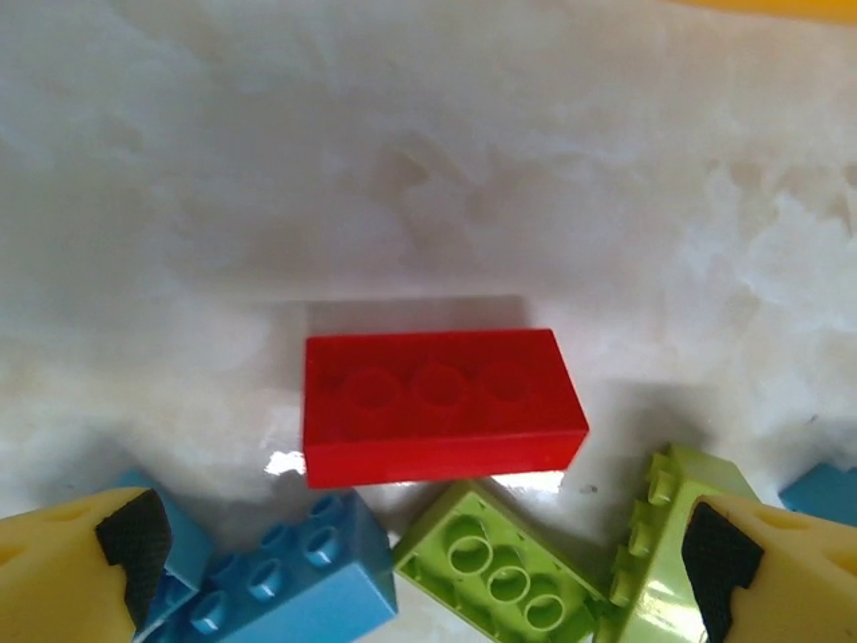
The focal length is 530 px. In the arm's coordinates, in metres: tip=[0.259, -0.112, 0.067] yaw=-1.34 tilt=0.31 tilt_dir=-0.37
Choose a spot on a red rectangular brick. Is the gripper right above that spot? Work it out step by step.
Red rectangular brick: pixel (439, 402)
Spot straight below the gripper: (405, 460)
Error right in the picture ≈ 0.008 m
Error up in the picture ≈ 0.012 m
Picture right, in the arm's axes = (cos(yaw), sin(yaw)) = (cos(-1.34), sin(-1.34)) = (0.229, -0.973)
Picture up, in the arm's axes = (-sin(yaw), cos(yaw)) = (0.973, 0.229)
Move = error right × picture right + error up × picture up = 0.008 × (0.229, -0.973) + 0.012 × (0.973, 0.229) = (0.014, -0.005) m
New position = tip + move = (0.259, -0.112) + (0.014, -0.005) = (0.273, -0.117) m
Length of the move = √(0.014² + (-0.005)²) = 0.015 m
Lined up (within 0.02 m)? 0.015 < 0.02, so yes
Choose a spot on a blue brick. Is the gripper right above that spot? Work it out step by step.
Blue brick: pixel (288, 583)
Spot straight below the gripper: (405, 460)
Error right in the picture ≈ -0.027 m
Error up in the picture ≈ -0.034 m
Picture right, in the arm's axes = (cos(yaw), sin(yaw)) = (cos(-1.34), sin(-1.34)) = (0.229, -0.973)
Picture up, in the arm's axes = (-sin(yaw), cos(yaw)) = (0.973, 0.229)
Move = error right × picture right + error up × picture up = -0.027 × (0.229, -0.973) + (-0.034) × (0.973, 0.229) = (-0.039, 0.018) m
New position = tip + move = (0.259, -0.112) + (-0.039, 0.018) = (0.220, -0.094) m
Length of the move = √((-0.039)² + 0.018²) = 0.043 m
Lined up (within 0.02 m)? 0.043 ≥ 0.02, so no
